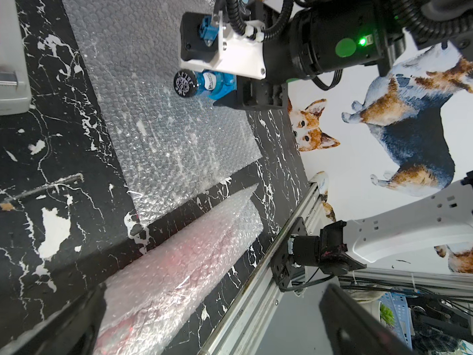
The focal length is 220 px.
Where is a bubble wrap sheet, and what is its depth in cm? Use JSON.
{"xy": [154, 293], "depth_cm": 20.1}
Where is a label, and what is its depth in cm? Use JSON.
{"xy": [210, 78], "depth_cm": 24.6}
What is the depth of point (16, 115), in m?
0.20
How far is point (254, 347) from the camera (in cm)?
37.9
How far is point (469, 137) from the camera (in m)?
0.53
